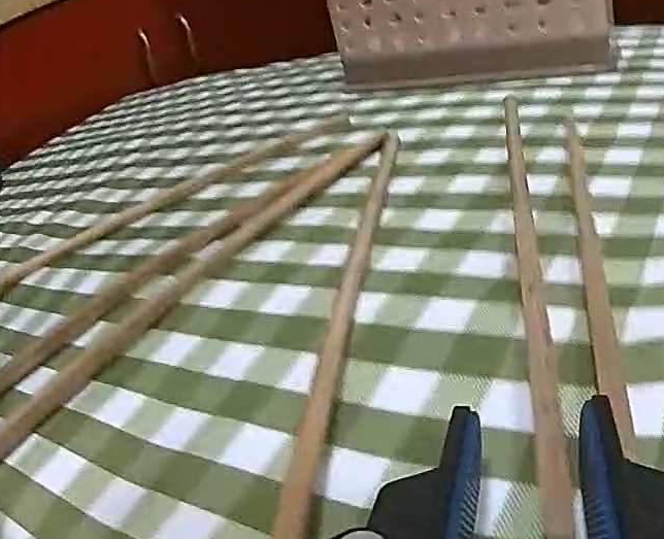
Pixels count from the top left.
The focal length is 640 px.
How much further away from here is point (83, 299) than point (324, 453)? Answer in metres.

I'd say 0.119 m.

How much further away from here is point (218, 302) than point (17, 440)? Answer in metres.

I'd say 0.035 m.

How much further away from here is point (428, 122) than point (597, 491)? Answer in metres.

I'd say 0.240 m.

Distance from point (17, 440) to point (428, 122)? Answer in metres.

0.248 m or so.

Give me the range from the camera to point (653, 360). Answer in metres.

0.133 m or so.

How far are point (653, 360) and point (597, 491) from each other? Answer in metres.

Around 0.059 m.

